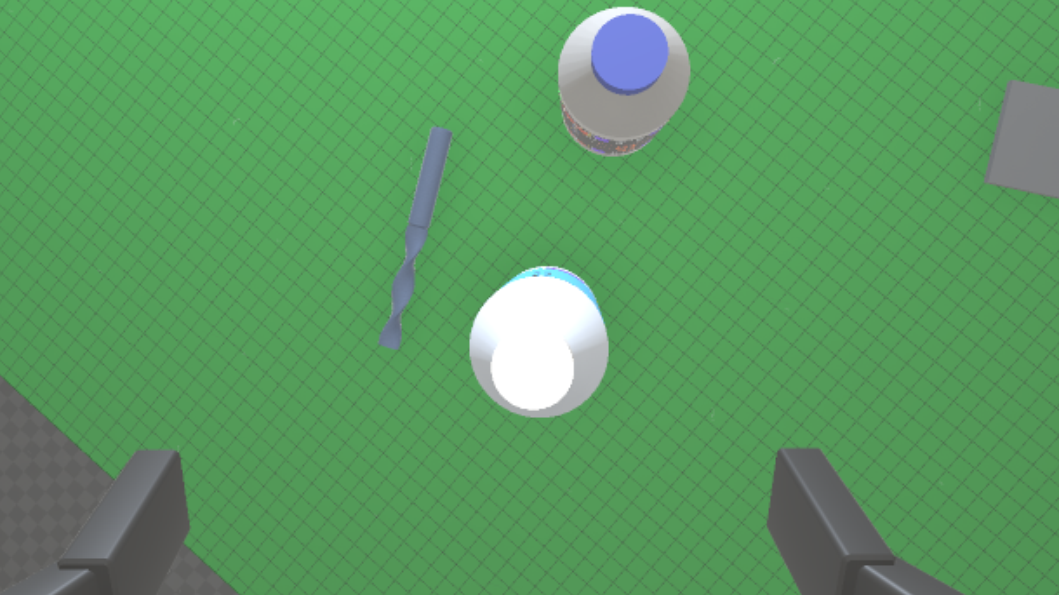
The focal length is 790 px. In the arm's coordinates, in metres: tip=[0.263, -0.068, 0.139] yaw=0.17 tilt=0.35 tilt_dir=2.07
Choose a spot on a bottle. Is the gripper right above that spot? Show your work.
Bottle: at (539, 348)
Spot straight below the gripper: (532, 344)
Gap right in the image ≈ 0.003 m
Gap up in the image ≈ -0.001 m
Image right, in the arm's axes = (cos(yaw), sin(yaw)) = (cos(0.17), sin(0.17)) = (0.986, 0.169)
Image up, in the arm's axes = (-sin(yaw), cos(yaw)) = (-0.169, 0.986)
Move = gap right × image right + gap up × image up = 0.003 × (0.986, 0.169) + (-0.001) × (-0.169, 0.986) = (0.003, 0.000) m
New position = tip + move = (0.263, -0.068) + (0.003, 0.000) = (0.266, -0.068) m
Length of the move = √(0.003² + 0.000²) = 0.003 m
Lined up (within 0.02 m)? 0.003 < 0.02, so yes
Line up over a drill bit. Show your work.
Drill bit: at (416, 230)
Spot straight below the gripper: (532, 344)
Gap right in the image ≈ -0.073 m
Gap up in the image ≈ 0.041 m
Image right, in the arm's axes = (cos(yaw), sin(yaw)) = (cos(0.17), sin(0.17)) = (0.986, 0.169)
Image up, in the arm's axes = (-sin(yaw), cos(yaw)) = (-0.169, 0.986)
Move = gap right × image right + gap up × image up = -0.073 × (0.986, 0.169) + 0.041 × (-0.169, 0.986) = (-0.079, 0.028) m
New position = tip + move = (0.263, -0.068) + (-0.079, 0.028) = (0.184, -0.040) m
Length of the move = √((-0.079)² + 0.028²) = 0.084 m
Lined up before the move (within 0.02 m)? 0.084 ≥ 0.02, so no
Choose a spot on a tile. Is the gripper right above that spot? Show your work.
Tile: at (1052, 141)
Spot straight below the gripper: (532, 344)
Gap right in the image ≈ 0.265 m
Gap up in the image ≈ 0.087 m
Image right, in the arm's axes = (cos(yaw), sin(yaw)) = (cos(0.17), sin(0.17)) = (0.986, 0.169)
Image up, in the arm's axes = (-sin(yaw), cos(yaw)) = (-0.169, 0.986)
Move = gap right × image right + gap up × image up = 0.265 × (0.986, 0.169) + 0.087 × (-0.169, 0.986) = (0.247, 0.131) m
New position = tip + move = (0.263, -0.068) + (0.247, 0.131) = (0.510, 0.063) m
Length of the move = √(0.247² + 0.131²) = 0.280 m
Lined up (within 0.02 m)? 0.280 ≥ 0.02, so no
